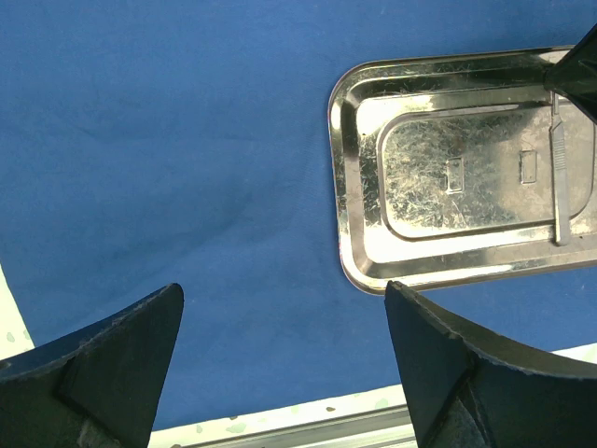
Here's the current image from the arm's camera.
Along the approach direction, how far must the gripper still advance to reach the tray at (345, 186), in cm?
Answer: 11.5
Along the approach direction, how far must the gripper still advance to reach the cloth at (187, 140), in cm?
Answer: 12.5
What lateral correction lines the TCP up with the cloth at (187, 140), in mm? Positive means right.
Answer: -70
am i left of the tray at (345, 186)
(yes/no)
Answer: yes
